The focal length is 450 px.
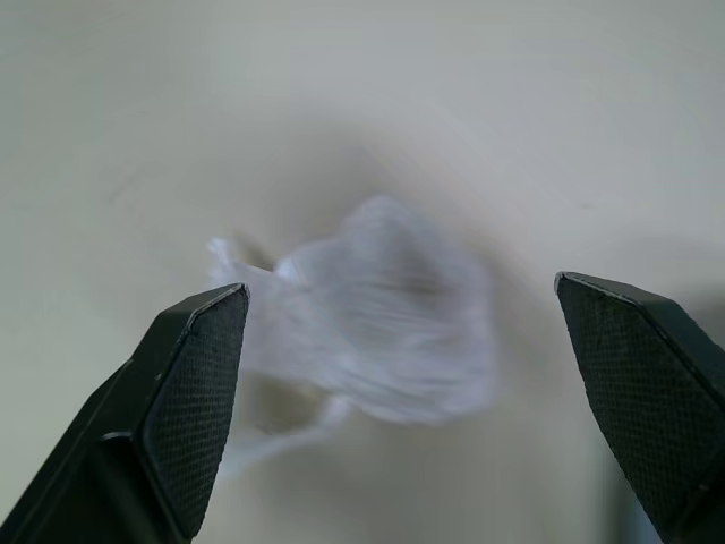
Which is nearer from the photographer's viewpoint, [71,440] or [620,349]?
[71,440]

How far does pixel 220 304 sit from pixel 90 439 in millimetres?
33

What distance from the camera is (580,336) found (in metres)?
0.092

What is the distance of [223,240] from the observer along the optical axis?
14.5 cm

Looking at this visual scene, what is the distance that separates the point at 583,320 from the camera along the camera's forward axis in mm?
90

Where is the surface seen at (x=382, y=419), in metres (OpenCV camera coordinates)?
(0.007, 0.041, 0.124)

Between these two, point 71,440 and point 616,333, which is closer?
point 71,440

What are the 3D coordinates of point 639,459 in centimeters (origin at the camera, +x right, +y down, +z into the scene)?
(4.6, 3.0, 7.1)

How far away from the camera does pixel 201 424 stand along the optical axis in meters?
0.071

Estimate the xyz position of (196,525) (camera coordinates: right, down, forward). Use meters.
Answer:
(-0.025, 0.039, 0.068)

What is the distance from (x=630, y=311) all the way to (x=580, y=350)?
0.020 meters

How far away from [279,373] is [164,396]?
0.219ft

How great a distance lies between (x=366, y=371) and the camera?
0.131m

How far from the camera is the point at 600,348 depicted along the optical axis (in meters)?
0.084

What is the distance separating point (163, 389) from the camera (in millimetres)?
61

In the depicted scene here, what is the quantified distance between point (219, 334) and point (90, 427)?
2.8cm

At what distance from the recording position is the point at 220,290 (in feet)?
0.298

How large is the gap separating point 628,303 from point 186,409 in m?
0.074

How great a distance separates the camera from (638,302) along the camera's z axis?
74 millimetres
